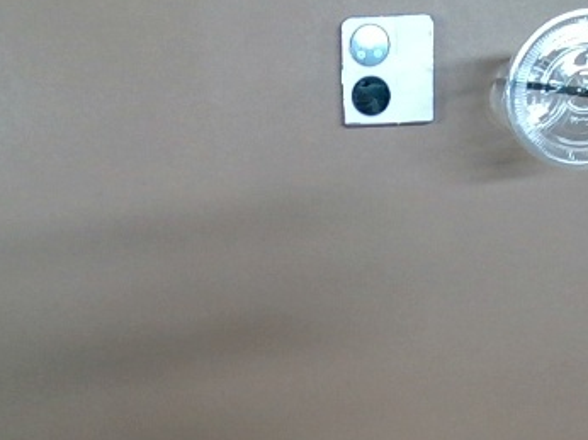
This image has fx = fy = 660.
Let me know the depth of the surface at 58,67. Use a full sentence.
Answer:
The estimated depth of the surface at 58,67 from the camera is 580 mm.
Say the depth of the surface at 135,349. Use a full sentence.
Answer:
The z-distance from the camera to the surface at 135,349 is 618 mm.
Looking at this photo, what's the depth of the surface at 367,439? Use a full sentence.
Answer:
The picture puts the surface at 367,439 at a depth of 615 mm.
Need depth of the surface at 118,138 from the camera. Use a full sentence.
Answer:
The depth at the surface at 118,138 is 586 mm.
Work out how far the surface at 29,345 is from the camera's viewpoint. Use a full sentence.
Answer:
The picture puts the surface at 29,345 at a depth of 626 mm.
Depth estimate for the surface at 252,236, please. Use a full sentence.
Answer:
The surface at 252,236 has a depth from the camera of 591 mm.
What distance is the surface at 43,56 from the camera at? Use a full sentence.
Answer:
The distance between the lens and the surface at 43,56 is 580 mm.
